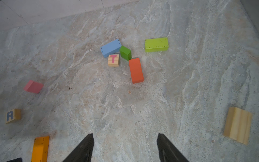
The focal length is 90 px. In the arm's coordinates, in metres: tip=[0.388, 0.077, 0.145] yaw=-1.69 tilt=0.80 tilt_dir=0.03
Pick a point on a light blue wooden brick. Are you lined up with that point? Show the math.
Light blue wooden brick: pixel (110, 48)
Where the gripper would land if it went straight down: (132, 128)
Gap right in the picture ≈ -0.056 m
Gap up in the picture ≈ 0.206 m
Picture right, in the arm's axes = (cos(yaw), sin(yaw)) = (cos(-1.69), sin(-1.69)) = (-0.119, -0.993)
Picture up, in the arm's axes = (-sin(yaw), cos(yaw)) = (0.993, -0.119)
Move = gap right × picture right + gap up × picture up = -0.056 × (-0.119, -0.993) + 0.206 × (0.993, -0.119) = (0.211, 0.031) m
Target = tip + move = (0.388, 0.077) + (0.211, 0.031) = (0.599, 0.108) m
Distance to move = √(0.211² + 0.031²) = 0.213 m
Lined up (within 0.02 m)? 0.213 ≥ 0.02, so no
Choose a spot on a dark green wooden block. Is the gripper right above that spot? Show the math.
Dark green wooden block: pixel (125, 53)
Where the gripper would land if it went straight down: (132, 128)
Gap right in the picture ≈ -0.010 m
Gap up in the picture ≈ 0.174 m
Picture right, in the arm's axes = (cos(yaw), sin(yaw)) = (cos(-1.69), sin(-1.69)) = (-0.119, -0.993)
Picture up, in the arm's axes = (-sin(yaw), cos(yaw)) = (0.993, -0.119)
Move = gap right × picture right + gap up × picture up = -0.010 × (-0.119, -0.993) + 0.174 × (0.993, -0.119) = (0.174, -0.011) m
Target = tip + move = (0.388, 0.077) + (0.174, -0.011) = (0.562, 0.066) m
Distance to move = √(0.174² + (-0.011)²) = 0.174 m
Lined up (within 0.02 m)? 0.174 ≥ 0.02, so no
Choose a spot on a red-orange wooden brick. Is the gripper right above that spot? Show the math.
Red-orange wooden brick: pixel (136, 71)
Where the gripper would land if it went straight down: (132, 128)
Gap right in the picture ≈ 0.015 m
Gap up in the picture ≈ 0.132 m
Picture right, in the arm's axes = (cos(yaw), sin(yaw)) = (cos(-1.69), sin(-1.69)) = (-0.119, -0.993)
Picture up, in the arm's axes = (-sin(yaw), cos(yaw)) = (0.993, -0.119)
Move = gap right × picture right + gap up × picture up = 0.015 × (-0.119, -0.993) + 0.132 × (0.993, -0.119) = (0.129, -0.031) m
Target = tip + move = (0.388, 0.077) + (0.129, -0.031) = (0.517, 0.046) m
Distance to move = √(0.129² + (-0.031)²) = 0.133 m
Lined up (within 0.02 m)? 0.133 ≥ 0.02, so no
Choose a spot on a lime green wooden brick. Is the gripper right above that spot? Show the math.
Lime green wooden brick: pixel (156, 44)
Where the gripper would land if it went straight down: (132, 128)
Gap right in the picture ≈ 0.075 m
Gap up in the picture ≈ 0.202 m
Picture right, in the arm's axes = (cos(yaw), sin(yaw)) = (cos(-1.69), sin(-1.69)) = (-0.119, -0.993)
Picture up, in the arm's axes = (-sin(yaw), cos(yaw)) = (0.993, -0.119)
Move = gap right × picture right + gap up × picture up = 0.075 × (-0.119, -0.993) + 0.202 × (0.993, -0.119) = (0.192, -0.099) m
Target = tip + move = (0.388, 0.077) + (0.192, -0.099) = (0.580, -0.022) m
Distance to move = √(0.192² + (-0.099)²) = 0.216 m
Lined up (within 0.02 m)? 0.216 ≥ 0.02, so no
